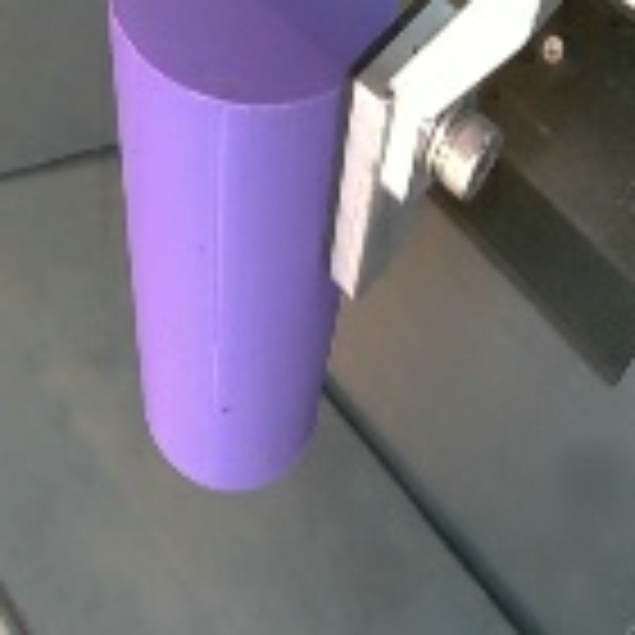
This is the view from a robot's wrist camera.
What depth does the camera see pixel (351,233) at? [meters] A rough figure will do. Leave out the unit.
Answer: 0.12
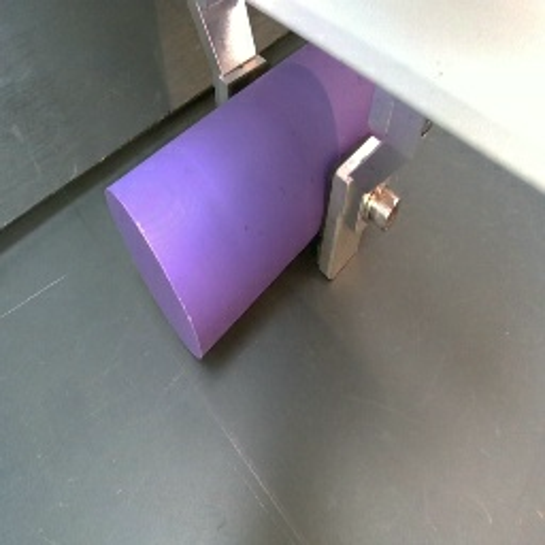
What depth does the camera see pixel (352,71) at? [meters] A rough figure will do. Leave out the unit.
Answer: 0.14
